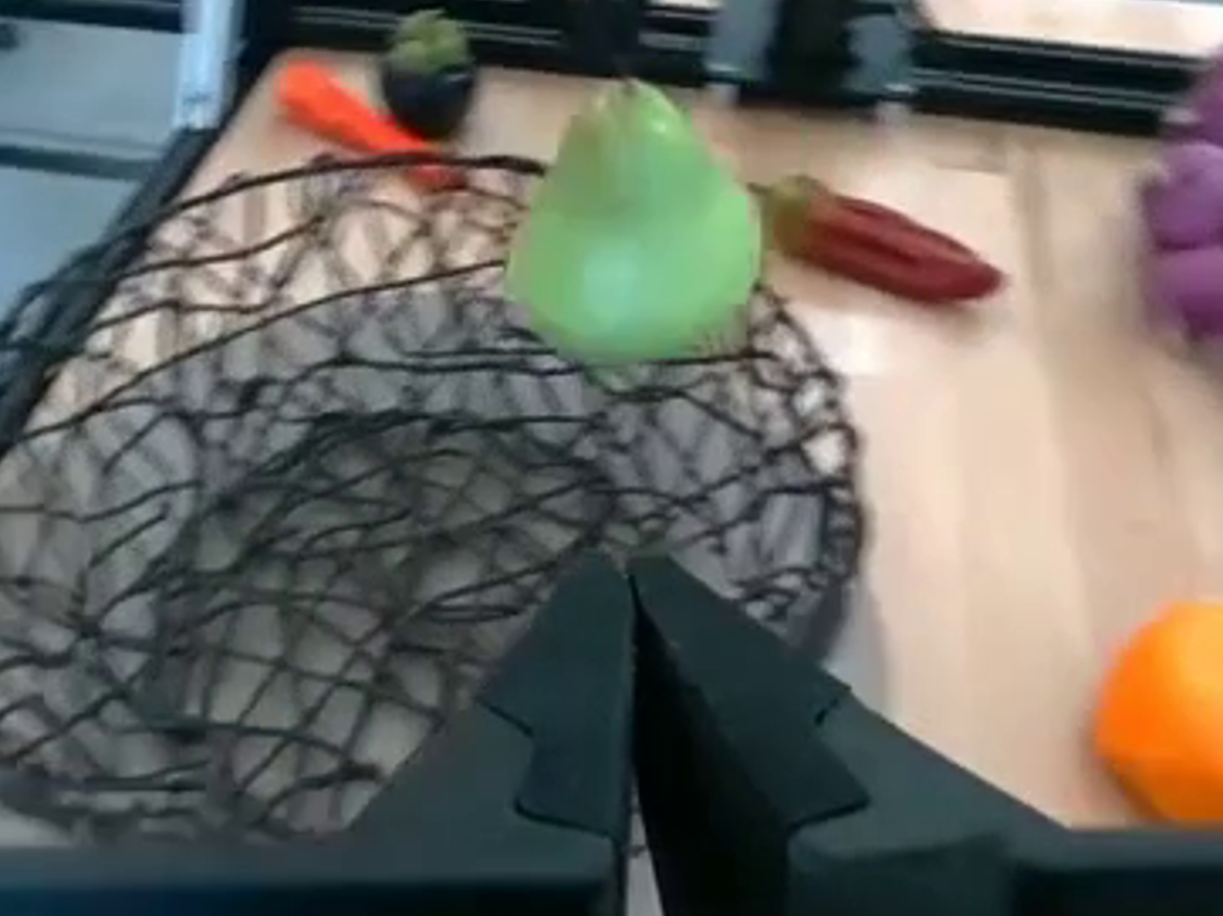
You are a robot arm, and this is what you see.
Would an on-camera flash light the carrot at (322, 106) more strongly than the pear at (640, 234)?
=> No
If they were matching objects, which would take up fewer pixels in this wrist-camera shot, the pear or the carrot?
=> The carrot
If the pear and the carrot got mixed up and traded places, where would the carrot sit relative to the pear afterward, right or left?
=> Right
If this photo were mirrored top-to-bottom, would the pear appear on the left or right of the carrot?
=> Right
